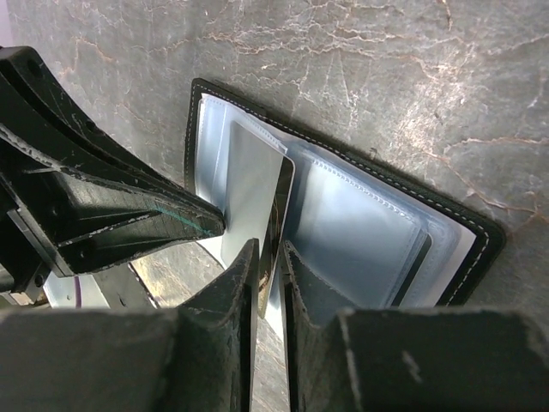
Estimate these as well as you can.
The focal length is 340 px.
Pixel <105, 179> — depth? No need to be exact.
around 149 mm
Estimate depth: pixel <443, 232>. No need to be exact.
around 101 mm
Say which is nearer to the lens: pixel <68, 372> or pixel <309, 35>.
pixel <68, 372>
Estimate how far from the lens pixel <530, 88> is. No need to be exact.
around 86 mm
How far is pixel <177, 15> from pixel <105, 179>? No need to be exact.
around 104 mm
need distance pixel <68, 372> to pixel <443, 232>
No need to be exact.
around 100 mm
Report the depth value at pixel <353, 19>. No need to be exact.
around 115 mm
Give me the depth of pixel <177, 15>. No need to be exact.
around 187 mm
